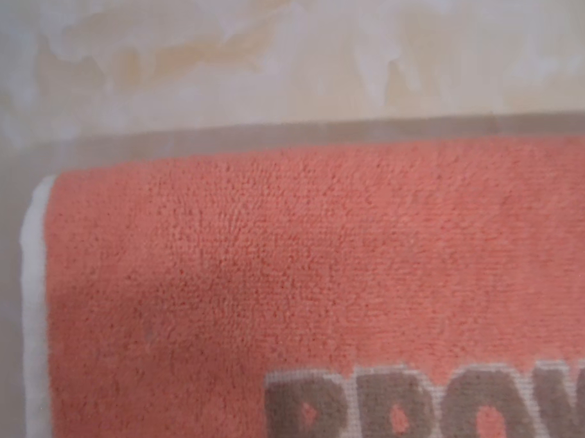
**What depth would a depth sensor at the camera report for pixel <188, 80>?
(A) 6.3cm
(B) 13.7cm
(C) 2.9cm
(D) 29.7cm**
(B) 13.7cm

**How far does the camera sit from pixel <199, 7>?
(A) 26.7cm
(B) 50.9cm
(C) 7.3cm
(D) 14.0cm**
(D) 14.0cm

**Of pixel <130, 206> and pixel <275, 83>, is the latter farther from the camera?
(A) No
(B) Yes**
(B) Yes

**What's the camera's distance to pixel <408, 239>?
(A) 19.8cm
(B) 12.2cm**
(B) 12.2cm

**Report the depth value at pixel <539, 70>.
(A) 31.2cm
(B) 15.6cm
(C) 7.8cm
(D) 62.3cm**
(B) 15.6cm

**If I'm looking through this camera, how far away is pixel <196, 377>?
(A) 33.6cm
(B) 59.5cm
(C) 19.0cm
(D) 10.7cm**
(D) 10.7cm

